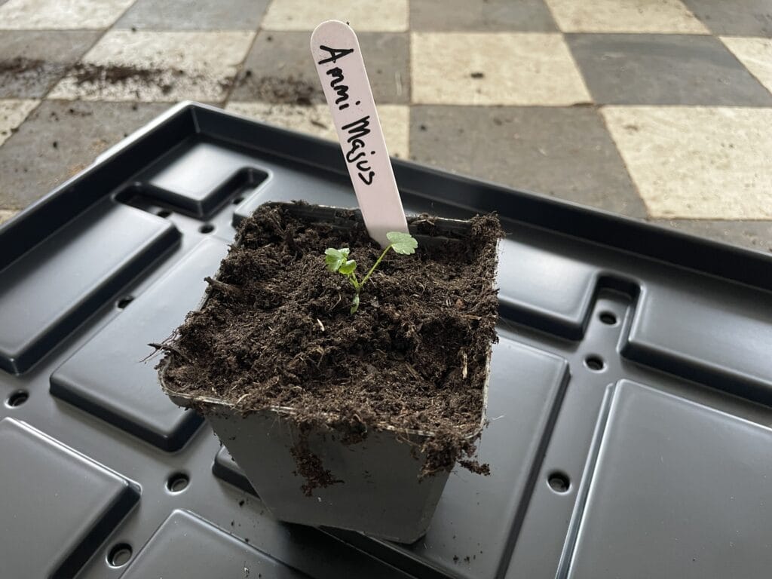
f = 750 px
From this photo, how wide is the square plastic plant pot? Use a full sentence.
A grasp on the square plastic plant pot requires a jaw opening of about 95 mm.
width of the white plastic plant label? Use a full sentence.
The span of the white plastic plant label from edge to edge is 15 mm.
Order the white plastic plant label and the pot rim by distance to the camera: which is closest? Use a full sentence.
Of the pot rim and the white plastic plant label, the one nearer the lens is the pot rim.
